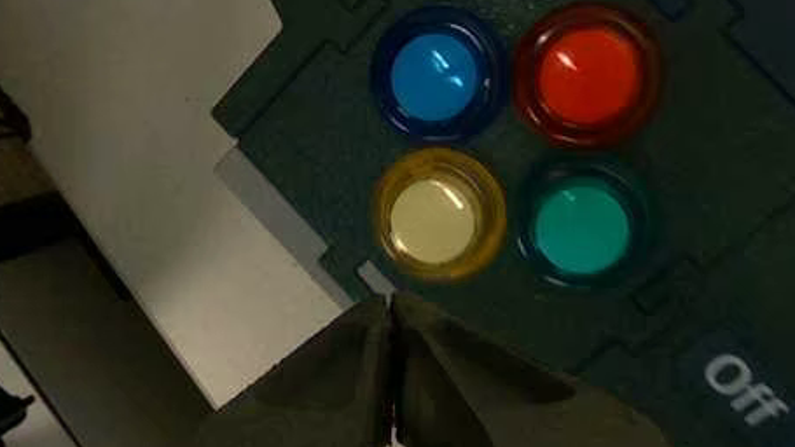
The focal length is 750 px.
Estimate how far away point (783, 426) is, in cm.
16.5
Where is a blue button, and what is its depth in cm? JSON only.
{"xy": [432, 75], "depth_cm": 16.6}
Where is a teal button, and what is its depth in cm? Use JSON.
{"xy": [582, 224], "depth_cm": 16.2}
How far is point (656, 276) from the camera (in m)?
0.17
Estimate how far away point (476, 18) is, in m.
0.17
